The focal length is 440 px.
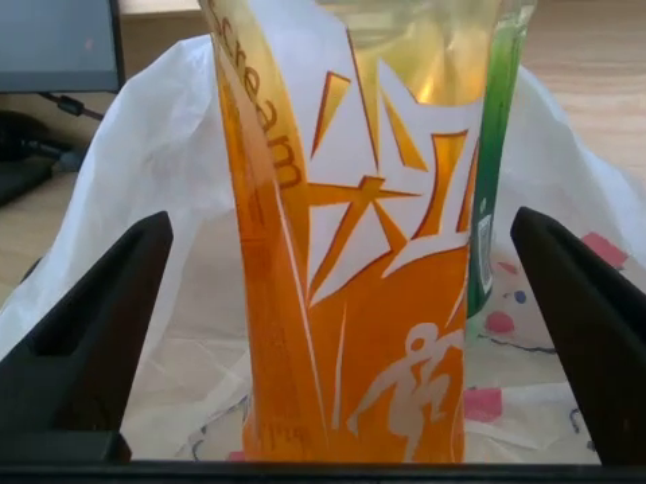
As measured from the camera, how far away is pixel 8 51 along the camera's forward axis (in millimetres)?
356

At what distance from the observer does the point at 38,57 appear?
357 mm

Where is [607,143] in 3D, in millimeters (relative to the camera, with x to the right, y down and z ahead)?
(255, -89, 399)

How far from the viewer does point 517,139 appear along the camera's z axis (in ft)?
0.678

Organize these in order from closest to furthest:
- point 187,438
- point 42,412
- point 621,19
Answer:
point 42,412, point 187,438, point 621,19

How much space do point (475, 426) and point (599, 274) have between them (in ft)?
0.322

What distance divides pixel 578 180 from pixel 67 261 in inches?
8.63

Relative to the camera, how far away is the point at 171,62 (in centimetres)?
21.4

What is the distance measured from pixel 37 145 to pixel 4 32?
0.209m

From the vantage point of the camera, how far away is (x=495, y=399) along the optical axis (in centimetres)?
18.2

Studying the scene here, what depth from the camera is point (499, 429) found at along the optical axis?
0.170 metres

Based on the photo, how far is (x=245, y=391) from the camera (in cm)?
19.1

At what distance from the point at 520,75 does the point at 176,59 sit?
16.2 centimetres

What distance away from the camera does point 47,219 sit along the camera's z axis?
379mm

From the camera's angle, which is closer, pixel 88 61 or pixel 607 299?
pixel 607 299

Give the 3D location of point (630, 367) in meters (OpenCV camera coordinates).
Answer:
(0.054, 0.022, 0.078)

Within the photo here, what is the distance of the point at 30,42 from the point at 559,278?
0.425 metres

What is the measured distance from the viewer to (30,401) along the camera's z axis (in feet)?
0.211

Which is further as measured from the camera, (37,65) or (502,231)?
(37,65)

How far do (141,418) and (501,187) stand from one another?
191 millimetres

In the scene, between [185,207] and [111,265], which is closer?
[111,265]

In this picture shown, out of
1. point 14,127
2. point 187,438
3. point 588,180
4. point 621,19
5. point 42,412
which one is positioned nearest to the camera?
point 42,412

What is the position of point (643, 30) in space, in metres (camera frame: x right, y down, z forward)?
(0.257, -0.170, 0.357)
